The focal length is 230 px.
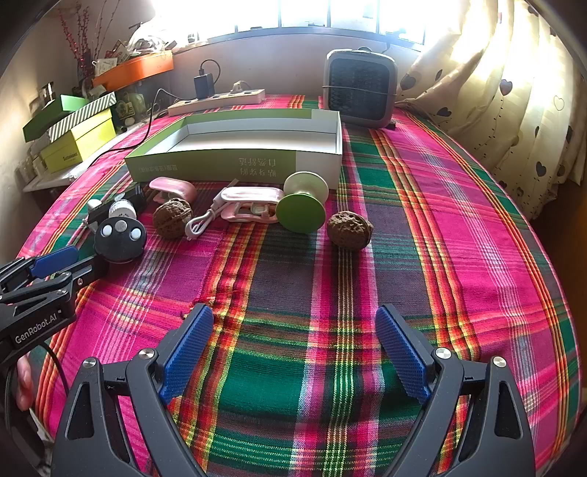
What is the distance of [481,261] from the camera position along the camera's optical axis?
5.48 inches

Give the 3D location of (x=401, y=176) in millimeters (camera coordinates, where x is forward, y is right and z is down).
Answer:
(218, 119, -76)

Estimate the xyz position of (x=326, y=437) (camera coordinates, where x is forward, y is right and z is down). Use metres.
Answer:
(0.075, 0.016, 0.087)

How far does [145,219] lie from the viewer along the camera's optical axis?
17.7 centimetres

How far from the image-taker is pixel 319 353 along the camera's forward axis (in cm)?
10.5

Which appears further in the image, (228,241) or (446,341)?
(228,241)

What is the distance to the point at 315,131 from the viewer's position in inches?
11.39

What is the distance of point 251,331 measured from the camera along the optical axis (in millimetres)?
113

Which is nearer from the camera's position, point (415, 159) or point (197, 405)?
point (197, 405)

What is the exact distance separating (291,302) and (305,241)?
0.05 m

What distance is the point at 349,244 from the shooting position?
13.9 cm

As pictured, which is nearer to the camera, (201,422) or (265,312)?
(201,422)

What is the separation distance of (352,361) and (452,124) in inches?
26.28

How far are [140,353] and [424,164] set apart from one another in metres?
0.33

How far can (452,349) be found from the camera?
9.8 centimetres

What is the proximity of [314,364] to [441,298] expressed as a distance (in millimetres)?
92

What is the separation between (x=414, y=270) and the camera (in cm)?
13.8

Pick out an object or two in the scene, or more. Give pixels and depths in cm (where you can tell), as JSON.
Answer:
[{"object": "grey heater", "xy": [360, 88], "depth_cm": 27.6}, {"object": "curtain", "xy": [495, 92]}, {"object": "green spool", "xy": [303, 204], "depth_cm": 14.4}]
